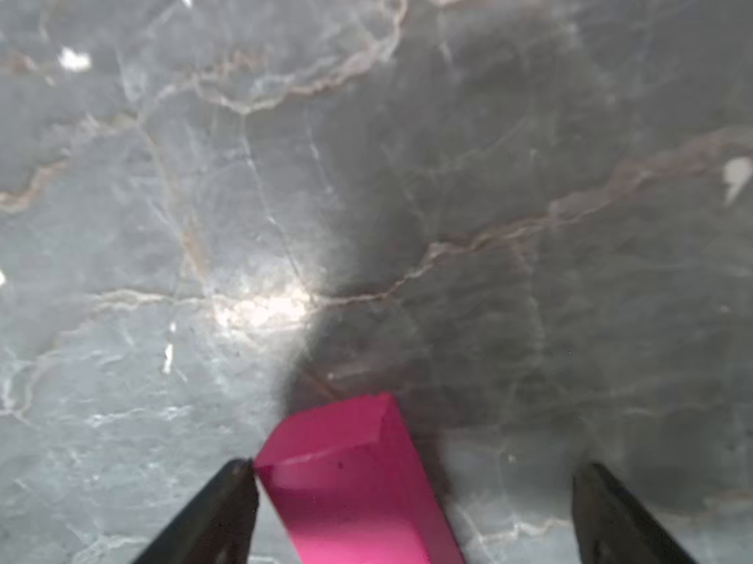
### my fingertips and the light pink block: how far apart?
20 mm

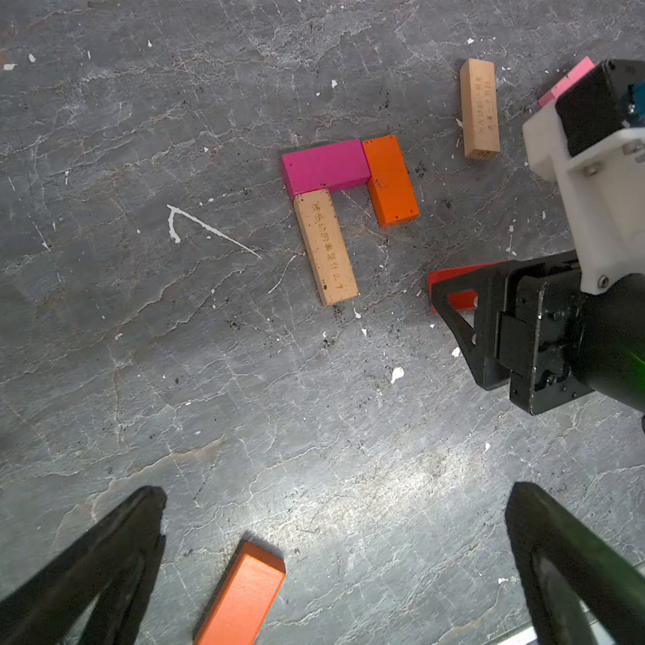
### my fingertips and the tan block near (315,209): how far apart?
196 mm

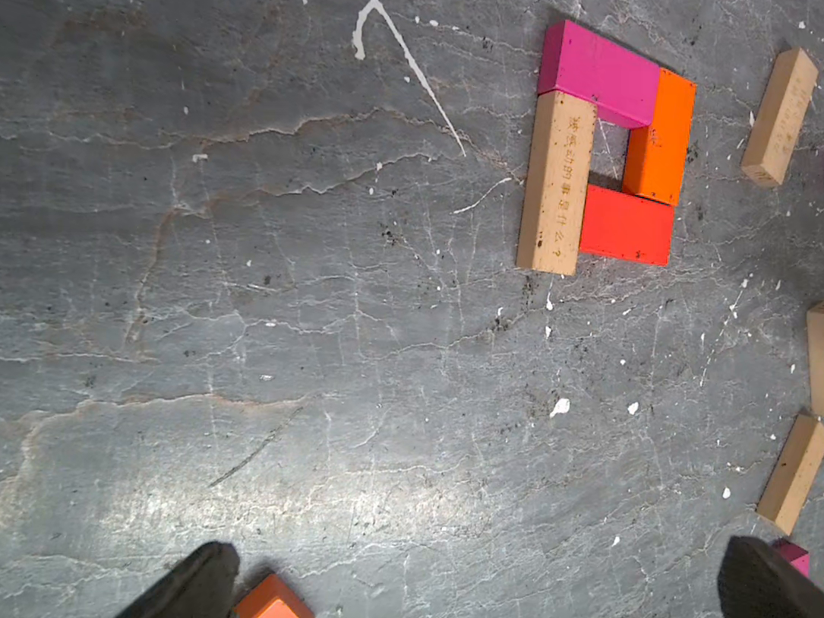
### my fingertips and the orange block near (658,141): how far apart?
220 mm

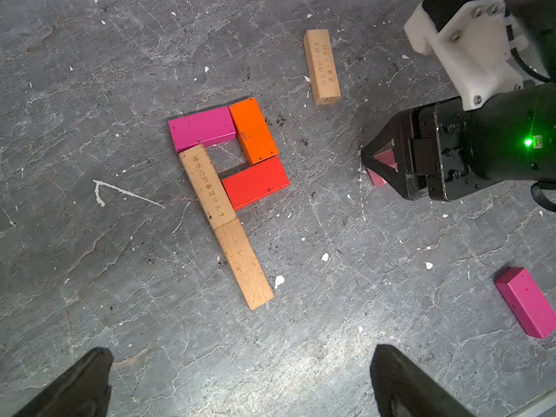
### my fingertips and the red block near (264,178): how far apart?
192 mm

